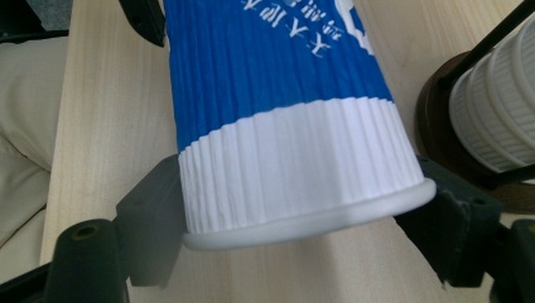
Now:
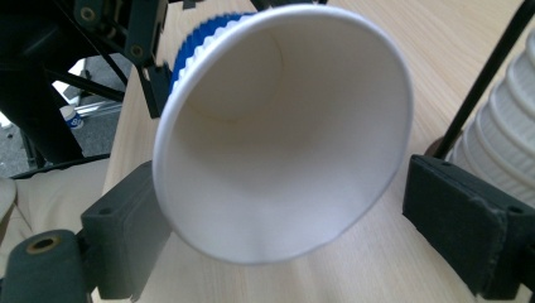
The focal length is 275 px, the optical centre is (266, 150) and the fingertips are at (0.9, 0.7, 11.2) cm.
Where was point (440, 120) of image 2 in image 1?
[464, 34]
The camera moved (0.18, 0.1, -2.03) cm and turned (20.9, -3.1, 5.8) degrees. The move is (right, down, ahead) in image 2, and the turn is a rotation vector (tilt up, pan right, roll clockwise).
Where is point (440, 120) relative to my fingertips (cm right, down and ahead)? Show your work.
Match in image 1: (464, 34)
Lens distortion: small
Without the rotation = (464, 34) rotated by (-20.9, 3.1, -5.8) degrees = (460, 120)
Disparity in x = 460 - 440 = 20 px
Pixels from centre = 460 - 266 = 194 px
Depth = (focal length * move right - pixels from centre * move ahead) / disparity = (275 * 0.18 - 194 * (-2.03)) / 20 = (49.5 - (-393.82)) / 20 = 443.32 / 20 = 22.2 cm
Right of the camera ~ 14.2 cm
Down from the camera ~ -2.5 cm
From the fingertips = (right, down, depth) - fingertips = (14.2, -2.5, 22.2) - (0.9, 0.7, 11.2) = (13.3, -3.2, 11.0) cm
Would the fingertips close on that exact spot? no
